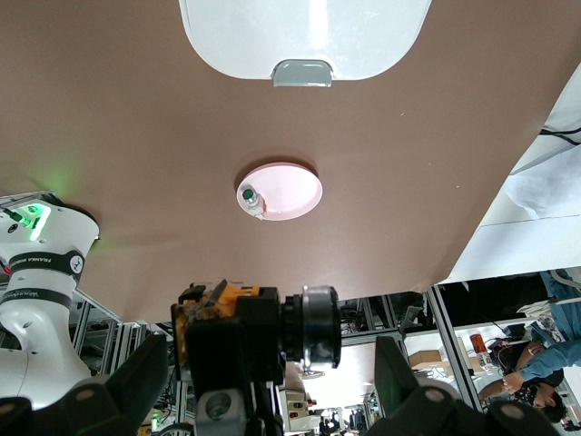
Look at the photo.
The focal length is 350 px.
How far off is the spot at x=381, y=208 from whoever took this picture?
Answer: 85.8 cm
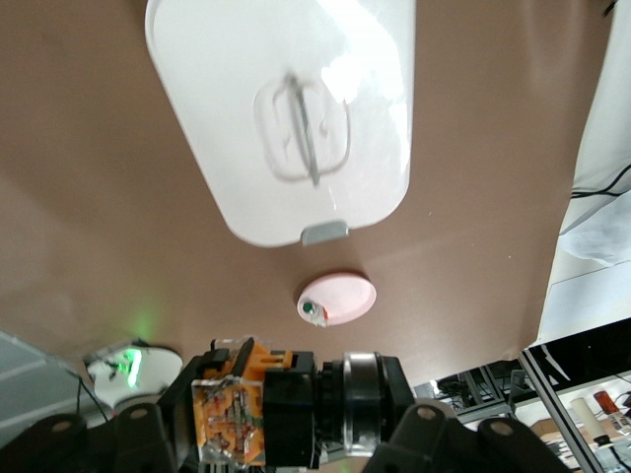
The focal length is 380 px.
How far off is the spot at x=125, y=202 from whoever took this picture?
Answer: 60.8 cm
